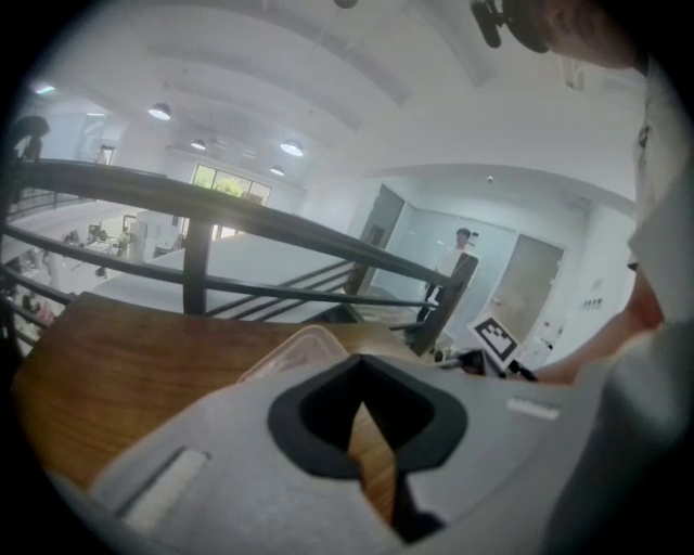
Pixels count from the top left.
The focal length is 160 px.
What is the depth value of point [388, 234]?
~4.28 m.
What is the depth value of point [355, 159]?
~3.04 m.
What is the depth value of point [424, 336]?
~1.53 m.
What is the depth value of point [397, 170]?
~2.19 m.
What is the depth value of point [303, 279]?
~2.04 m.
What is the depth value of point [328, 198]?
~4.29 m.
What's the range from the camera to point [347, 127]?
~3.25 m.
